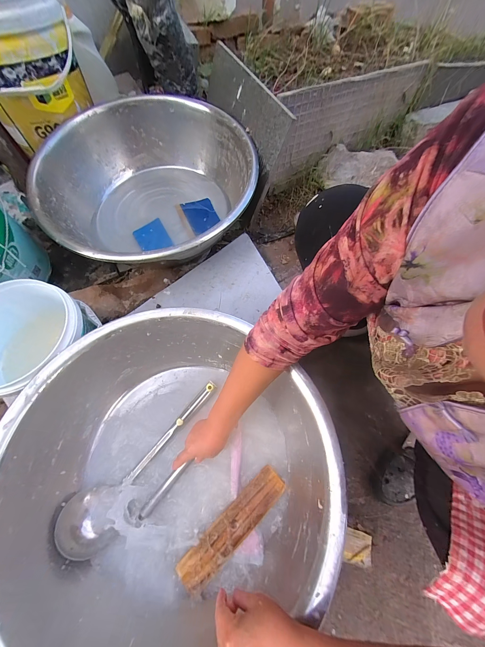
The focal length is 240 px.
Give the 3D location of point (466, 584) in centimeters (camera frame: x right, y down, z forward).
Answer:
(16.9, 19.7, 18.2)

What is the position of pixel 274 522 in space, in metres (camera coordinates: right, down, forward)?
(0.061, 0.381, 0.465)

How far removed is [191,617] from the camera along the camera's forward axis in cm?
39.7

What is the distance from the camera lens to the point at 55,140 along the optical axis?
0.701 meters

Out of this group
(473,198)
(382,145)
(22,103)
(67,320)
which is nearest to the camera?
(473,198)

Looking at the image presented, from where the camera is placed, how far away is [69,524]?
0.424m

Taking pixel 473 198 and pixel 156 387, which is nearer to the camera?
pixel 473 198

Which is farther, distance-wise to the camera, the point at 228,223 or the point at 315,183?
the point at 315,183

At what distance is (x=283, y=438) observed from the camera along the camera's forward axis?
53.0 centimetres

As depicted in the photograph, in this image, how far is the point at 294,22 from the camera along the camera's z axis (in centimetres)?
107.5

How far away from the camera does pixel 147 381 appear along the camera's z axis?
0.597m

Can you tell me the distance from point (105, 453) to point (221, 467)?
25.5cm

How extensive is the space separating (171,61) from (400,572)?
4.876 feet

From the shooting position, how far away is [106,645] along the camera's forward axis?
0.347 meters

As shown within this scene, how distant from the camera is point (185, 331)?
0.533 meters

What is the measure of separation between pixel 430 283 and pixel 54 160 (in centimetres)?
96.6

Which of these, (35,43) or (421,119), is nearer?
(35,43)

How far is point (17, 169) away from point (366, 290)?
3.757 ft

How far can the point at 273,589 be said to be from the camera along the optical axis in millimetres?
376

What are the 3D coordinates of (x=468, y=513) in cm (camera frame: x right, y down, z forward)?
(21.0, 17.6, 22.5)

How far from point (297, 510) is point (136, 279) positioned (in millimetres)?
701

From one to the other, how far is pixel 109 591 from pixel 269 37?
190.7 cm

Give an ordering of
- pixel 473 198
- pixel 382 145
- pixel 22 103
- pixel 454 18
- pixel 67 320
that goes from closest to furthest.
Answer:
pixel 473 198 < pixel 67 320 < pixel 22 103 < pixel 382 145 < pixel 454 18
